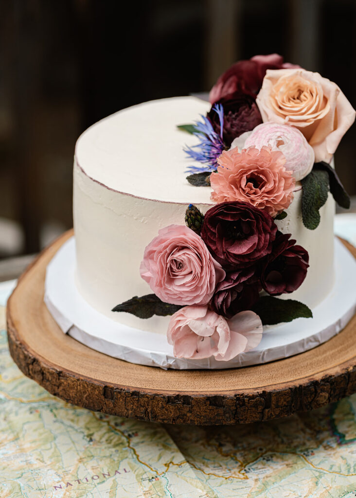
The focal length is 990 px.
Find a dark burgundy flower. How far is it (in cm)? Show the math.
Pixel: (246, 77)
Edges: (209, 96), (283, 59)
Span in the image = √((283 − 209)² + (96 − 59)²) = 83 px
Physical span ≈ 6.7 cm
Distance = focal length × physical span ÷ span in the image = 990 × 6.7 ÷ 83 = 79.9 cm
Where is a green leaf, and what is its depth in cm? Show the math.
Pixel: (147, 307)
Edges: (113, 308), (182, 307)
Span in the image = √((182 − 113)² + (308 − 307)²) = 69 px
Physical span ≈ 5.1 cm
Distance = focal length × physical span ÷ span in the image = 990 × 5.1 ÷ 69 = 73.2 cm
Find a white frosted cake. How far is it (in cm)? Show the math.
Pixel: (154, 202)
Edges: (75, 180), (332, 262)
Span in the image = √((332 − 75)² + (262 − 180)²) = 270 px
Physical span ≈ 20.9 cm
Distance = focal length × physical span ÷ span in the image = 990 × 20.9 ÷ 270 = 76.6 cm
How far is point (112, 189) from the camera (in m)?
0.74
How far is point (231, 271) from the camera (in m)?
0.70
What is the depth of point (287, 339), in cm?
74.7
